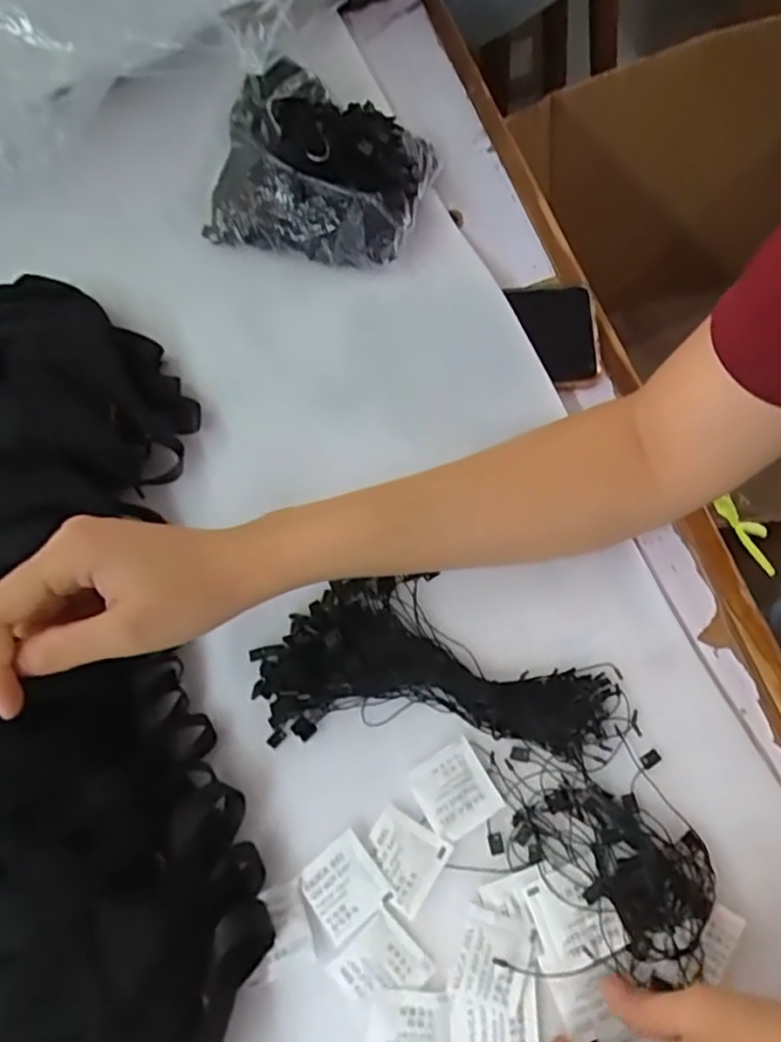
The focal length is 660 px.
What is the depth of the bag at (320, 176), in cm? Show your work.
Edges: (229, 119), (436, 169)
Actual span ~ 14.7 cm
Apparent span = sqrt((436 - 229)**2 + (169 - 119)**2) = 213 px
Depth = focal length * actual span / apparent span = 660 * 14.7 / 213 = 45.5 cm
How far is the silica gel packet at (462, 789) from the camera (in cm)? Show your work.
Edges: (431, 756), (477, 828)
Actual span ~ 4.5 cm
Apparent span = sqrt((477 - 431)**2 + (828 - 756)**2) = 85 px
Depth = focal length * actual span / apparent span = 660 * 4.5 / 85 = 34.9 cm
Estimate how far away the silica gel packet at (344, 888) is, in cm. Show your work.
Edges: (318, 854), (366, 923)
Actual span ~ 4.3 cm
Apparent span = sqrt((366 - 318)**2 + (923 - 854)**2) = 84 px
Depth = focal length * actual span / apparent span = 660 * 4.3 / 84 = 33.8 cm
